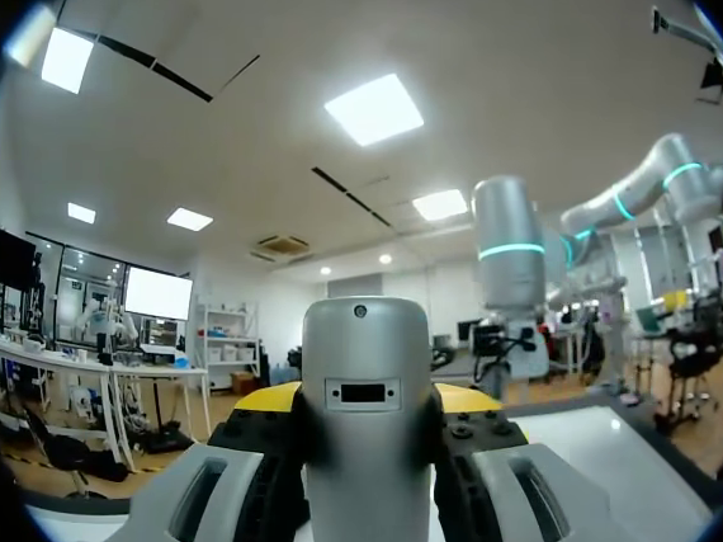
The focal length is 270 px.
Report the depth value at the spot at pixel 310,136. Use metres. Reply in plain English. 2.13 metres.
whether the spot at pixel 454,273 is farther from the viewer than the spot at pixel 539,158 yes
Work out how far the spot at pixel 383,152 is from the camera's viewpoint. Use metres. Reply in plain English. It's about 2.41 metres away.
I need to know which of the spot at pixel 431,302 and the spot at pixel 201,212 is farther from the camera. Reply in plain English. The spot at pixel 431,302 is the more distant one.
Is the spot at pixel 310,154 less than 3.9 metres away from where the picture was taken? yes
